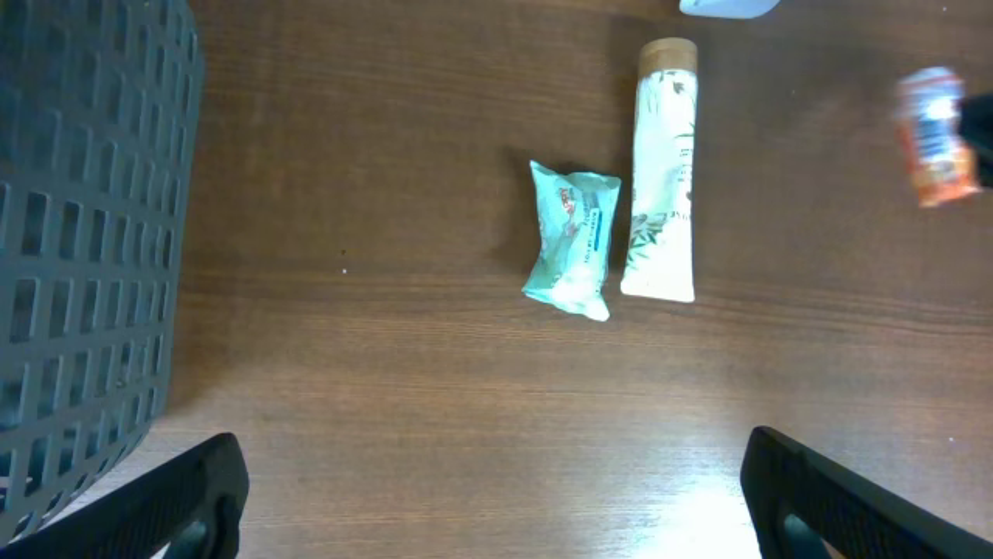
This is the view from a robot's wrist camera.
Relative to where the hand is now, is the teal packet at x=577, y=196 left or right?
Options: right | left
Answer:
right
what sideways move puts the gripper in line with the tube at x=660, y=247?
Options: left 12.8 cm | right 12.8 cm
Answer:
right 12.8 cm
Give me the depth of the tube at x=660, y=247.
Options: 8.8 cm | 14.6 cm | 24.2 cm | 40.0 cm
Answer:
40.0 cm
What is the distance between the camera and the teal packet?
Options: 40.0 cm | 19.3 cm | 171.0 cm | 82.7 cm
Answer:
40.0 cm
